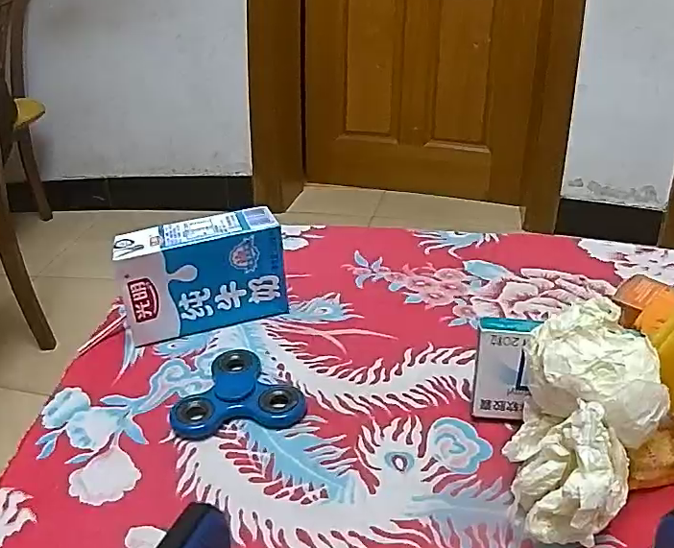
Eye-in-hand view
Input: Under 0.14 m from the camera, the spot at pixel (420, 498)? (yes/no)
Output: No
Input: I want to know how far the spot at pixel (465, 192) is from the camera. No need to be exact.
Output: 2.0 m
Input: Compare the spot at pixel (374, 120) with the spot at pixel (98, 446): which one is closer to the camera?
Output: The spot at pixel (98, 446)
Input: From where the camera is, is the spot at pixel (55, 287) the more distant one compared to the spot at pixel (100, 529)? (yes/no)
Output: Yes
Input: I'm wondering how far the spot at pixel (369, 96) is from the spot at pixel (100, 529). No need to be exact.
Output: 1.9 m
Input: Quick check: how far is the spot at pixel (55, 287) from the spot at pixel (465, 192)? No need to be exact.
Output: 1.4 m
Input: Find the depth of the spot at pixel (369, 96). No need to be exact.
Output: 2.0 m
